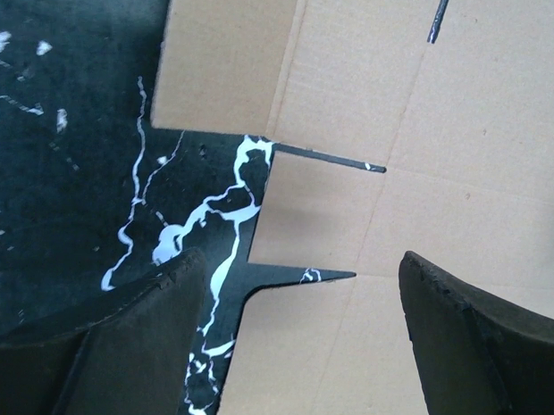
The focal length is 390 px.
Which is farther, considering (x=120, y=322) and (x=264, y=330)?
(x=264, y=330)

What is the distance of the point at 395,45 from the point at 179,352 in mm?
150

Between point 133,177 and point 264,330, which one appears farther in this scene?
point 264,330

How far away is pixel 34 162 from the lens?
5.79 inches

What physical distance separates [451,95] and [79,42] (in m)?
0.160

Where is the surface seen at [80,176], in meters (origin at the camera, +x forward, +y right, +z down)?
(0.153, -0.074, -0.012)

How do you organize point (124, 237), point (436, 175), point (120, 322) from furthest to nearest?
1. point (436, 175)
2. point (124, 237)
3. point (120, 322)

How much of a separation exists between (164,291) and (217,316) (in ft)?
0.287

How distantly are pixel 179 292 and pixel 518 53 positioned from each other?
0.195 m

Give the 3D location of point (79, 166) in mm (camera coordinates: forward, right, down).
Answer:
(151, -74, -15)

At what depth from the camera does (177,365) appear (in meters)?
0.120

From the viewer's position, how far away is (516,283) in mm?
247

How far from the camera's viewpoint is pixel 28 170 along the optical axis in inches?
5.81

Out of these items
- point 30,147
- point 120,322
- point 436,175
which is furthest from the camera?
point 436,175

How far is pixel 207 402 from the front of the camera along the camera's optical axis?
0.209m

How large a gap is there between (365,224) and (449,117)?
6.8cm

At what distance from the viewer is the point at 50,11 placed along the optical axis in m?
0.132

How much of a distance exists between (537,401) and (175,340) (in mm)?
94

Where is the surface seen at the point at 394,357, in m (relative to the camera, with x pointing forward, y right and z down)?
(0.238, 0.074, 0.095)

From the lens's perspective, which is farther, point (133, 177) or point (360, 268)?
point (360, 268)

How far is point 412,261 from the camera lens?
0.427 feet

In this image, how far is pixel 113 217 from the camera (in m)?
0.162

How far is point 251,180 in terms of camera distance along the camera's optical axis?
0.172m
